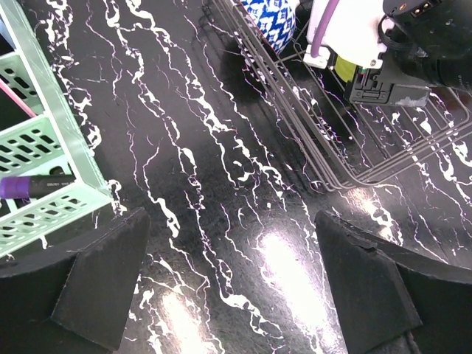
Horizontally in the image, the blue-patterned bowl seen at <273, 15> is, relative to the rack seen at <356, 145>, to the left.
Vertical direction in the photo, the rack seen at <356, 145> to the blue-patterned bowl seen at <273, 15>: up.
